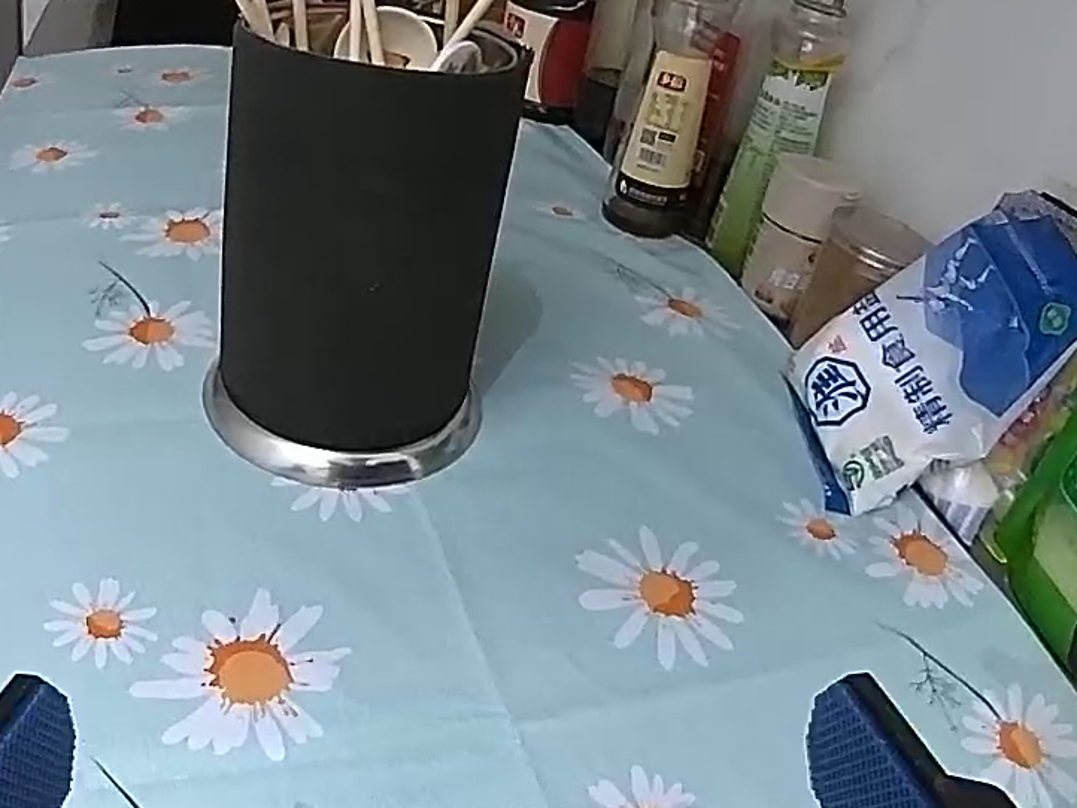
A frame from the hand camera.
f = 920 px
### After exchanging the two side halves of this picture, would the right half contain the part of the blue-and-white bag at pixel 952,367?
No.

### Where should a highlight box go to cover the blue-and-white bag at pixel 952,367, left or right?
Right.

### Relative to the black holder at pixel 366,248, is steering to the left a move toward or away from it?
Toward.

